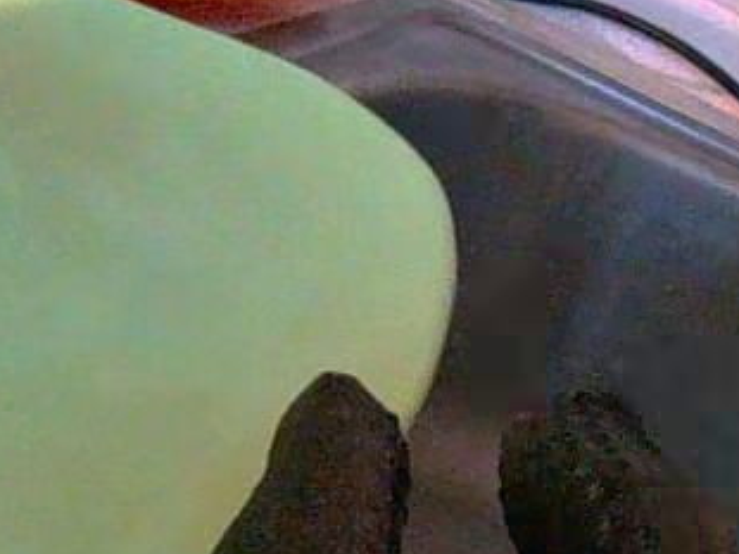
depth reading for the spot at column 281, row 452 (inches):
3.4
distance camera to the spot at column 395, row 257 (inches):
6.1
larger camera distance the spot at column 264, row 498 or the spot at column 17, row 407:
spot at column 17, row 407
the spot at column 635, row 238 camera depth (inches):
15.2
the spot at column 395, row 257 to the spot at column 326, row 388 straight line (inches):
2.4
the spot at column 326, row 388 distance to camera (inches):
3.9
